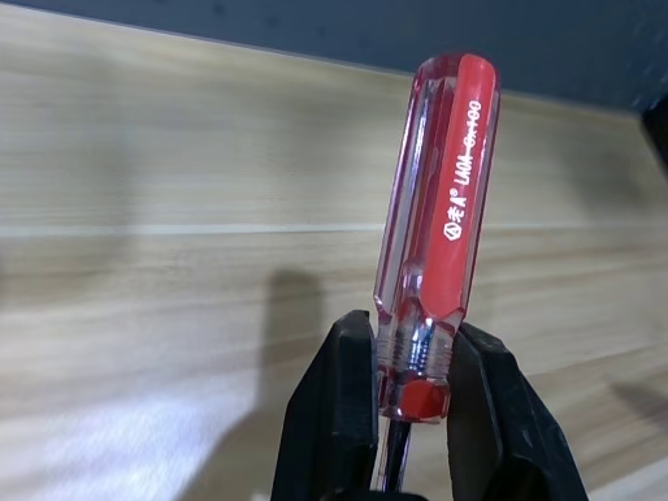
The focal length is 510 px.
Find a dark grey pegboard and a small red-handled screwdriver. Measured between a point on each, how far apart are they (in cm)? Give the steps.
Dark grey pegboard: at (603, 50), depth ≈ 33.2 cm
Small red-handled screwdriver: at (433, 223), depth ≈ 10.9 cm
Offset across the image ≈ 20.6 cm
Depth offset = 33.2 − 10.9 = 22.3 cm
Distance = √(offset across the image² + depth offset²) = √(20.6² + 22.3²) = 30.4 cm
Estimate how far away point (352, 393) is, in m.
0.09
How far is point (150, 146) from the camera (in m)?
0.21
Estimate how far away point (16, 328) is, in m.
0.16
